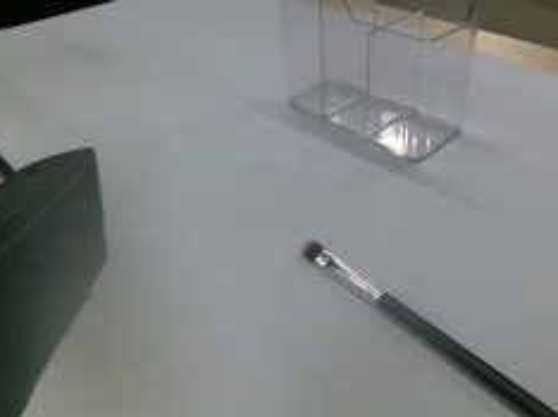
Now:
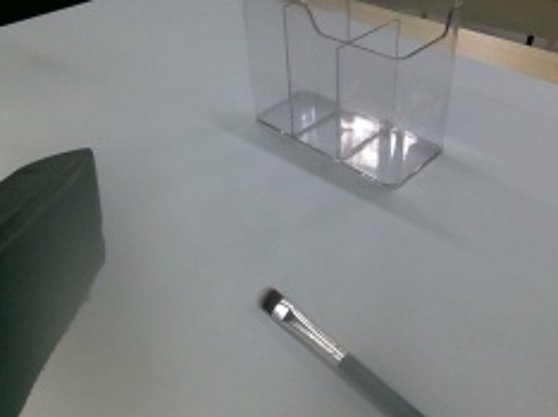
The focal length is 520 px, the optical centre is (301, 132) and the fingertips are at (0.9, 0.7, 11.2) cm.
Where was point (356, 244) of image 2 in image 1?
[385, 208]
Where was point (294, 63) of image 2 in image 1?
[328, 47]
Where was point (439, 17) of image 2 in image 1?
[462, 8]
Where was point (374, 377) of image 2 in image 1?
[411, 312]
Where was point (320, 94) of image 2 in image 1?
[347, 81]
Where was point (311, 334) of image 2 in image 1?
[351, 278]
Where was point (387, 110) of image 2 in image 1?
[412, 94]
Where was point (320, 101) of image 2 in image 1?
[347, 87]
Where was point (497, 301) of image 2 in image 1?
[514, 256]
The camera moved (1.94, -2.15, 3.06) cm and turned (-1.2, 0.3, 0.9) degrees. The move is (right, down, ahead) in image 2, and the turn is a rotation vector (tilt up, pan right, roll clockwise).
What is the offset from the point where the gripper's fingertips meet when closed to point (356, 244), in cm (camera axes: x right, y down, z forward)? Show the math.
Match in image 1: (385, 208)
Lens distortion: small
With the camera's turn undone = (385, 208) rotated by (1.2, -0.3, -0.9) degrees = (383, 196)
Disparity in y = 196 - 244 = -48 px
Pixels from centre = 196 - 132 = 64 px
Depth = (focal length * move down - pixels from centre * move ahead) / disparity = (520 * (-2.15) - 64 * 3.06) / (-48) = (-1118 - 195.84) / (-48) = -1313.84 / (-48) = 27.4 cm
Right of the camera = (x - centre x) * depth / focal length = (356 - 301) * 27.4 / 520 = 2.9 cm
Down from the camera = (y - centre y) * depth / focal length = (244 - 132) * 27.4 / 520 = 5.9 cm
Offset = (right, down, depth) - fingertips = (2.9, 5.9, 27.4) - (0.9, 0.7, 11.2) = (2.0, 5.2, 16.2) cm
Would the fingertips close on that exact spot? no
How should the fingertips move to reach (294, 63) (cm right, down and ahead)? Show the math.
Match in image 1: (328, 47)
Lens distortion: small
With the camera's turn undone = (328, 47) rotated by (1.2, -0.3, -0.9) degrees = (324, 35)
Disparity in x = 324 - 294 = 30 px
Pixels from centre = 324 - 301 = 23 px
Depth = (focal length * move right - pixels from centre * move ahead) / disparity = (520 * 1.94 - 23 * 3.06) / 30 = (1008.8 - 70.38) / 30 = 938.42 / 30 = 31.3 cm
Right of the camera = (x - centre x) * depth / focal length = (294 - 301) * 31.3 / 520 = -0.4 cm
Down from the camera = (y - centre y) * depth / focal length = (63 - 132) * 31.3 / 520 = -4.2 cm
Offset = (right, down, depth) - fingertips = (-0.4, -4.2, 31.3) - (0.9, 0.7, 11.2) = (-1.3, -4.9, 20.1) cm
Would the fingertips close on that exact spot? no
